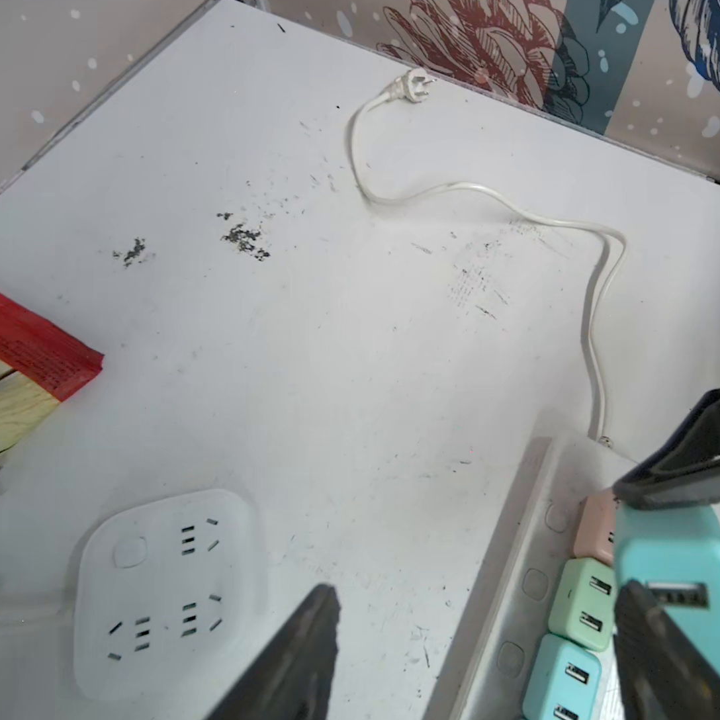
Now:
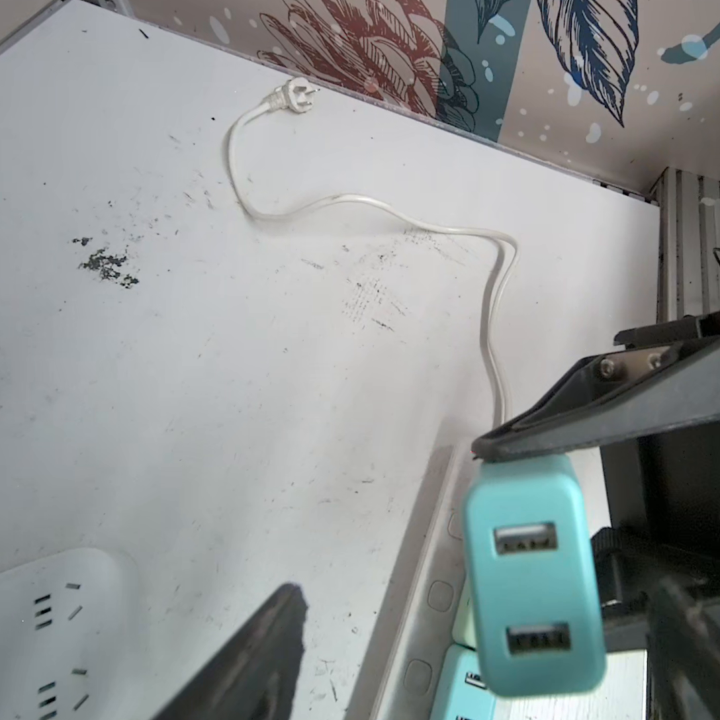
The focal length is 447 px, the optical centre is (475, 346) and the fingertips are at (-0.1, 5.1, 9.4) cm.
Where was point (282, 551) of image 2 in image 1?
[385, 518]
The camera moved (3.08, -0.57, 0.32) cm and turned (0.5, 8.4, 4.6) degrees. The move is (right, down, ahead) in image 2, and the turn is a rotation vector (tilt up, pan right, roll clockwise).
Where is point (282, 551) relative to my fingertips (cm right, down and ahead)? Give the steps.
Same point in image 1: (385, 518)
Lens distortion: small
With the camera's turn undone = (385, 518) rotated by (-0.5, -8.4, -4.6) degrees = (329, 539)
Shift in x = 329 − 282 = 47 px
Pixels from centre = 329 − 475 = -146 px
Depth = (focal length × move right − pixels from centre × move ahead) ÷ shift = (447 × 3.08 − (-146) × 0.32) ÷ 47 = (1376.76 − (-46.72)) ÷ 47 = 1423.48 ÷ 47 = 30.3 cm
Right of the camera ≈ -13.2 cm
Down from the camera ≈ 13.1 cm
Offset = (right, down, depth) − fingertips = (-13.2, 13.1, 30.3) − (-0.1, 5.1, 9.4) = (-13.1, 8.0, 20.9) cm
Between the fingers? no
